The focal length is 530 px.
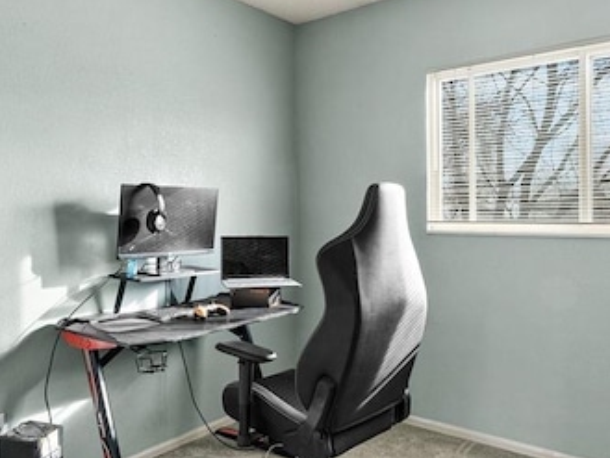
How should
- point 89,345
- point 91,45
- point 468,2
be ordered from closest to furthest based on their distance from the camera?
point 89,345, point 91,45, point 468,2

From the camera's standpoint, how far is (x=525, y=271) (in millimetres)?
2925

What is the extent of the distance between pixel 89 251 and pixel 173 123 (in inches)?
34.2

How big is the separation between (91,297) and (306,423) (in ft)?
4.37

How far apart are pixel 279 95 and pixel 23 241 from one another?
2.02 metres

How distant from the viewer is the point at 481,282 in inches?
121

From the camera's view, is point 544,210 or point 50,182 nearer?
point 50,182

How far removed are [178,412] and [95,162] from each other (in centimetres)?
148

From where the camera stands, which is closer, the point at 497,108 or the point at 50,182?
the point at 50,182

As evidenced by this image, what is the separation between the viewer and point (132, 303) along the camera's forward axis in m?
2.80

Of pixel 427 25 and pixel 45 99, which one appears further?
pixel 427 25

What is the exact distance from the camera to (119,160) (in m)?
2.73

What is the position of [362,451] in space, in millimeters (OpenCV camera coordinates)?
(309, 1206, 2961)

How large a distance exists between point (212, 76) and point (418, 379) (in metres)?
2.24

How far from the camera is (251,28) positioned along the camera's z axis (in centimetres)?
350

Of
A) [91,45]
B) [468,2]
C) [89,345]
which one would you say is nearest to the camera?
[89,345]

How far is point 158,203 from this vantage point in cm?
257

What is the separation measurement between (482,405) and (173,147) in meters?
2.28

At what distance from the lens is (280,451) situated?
291 cm

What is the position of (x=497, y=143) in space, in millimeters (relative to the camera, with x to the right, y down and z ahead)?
(1103, -495, 3073)

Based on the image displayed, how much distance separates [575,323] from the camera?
277cm

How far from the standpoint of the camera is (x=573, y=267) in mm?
2777

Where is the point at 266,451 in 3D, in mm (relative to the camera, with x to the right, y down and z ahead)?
(-214, 1195, 2920)
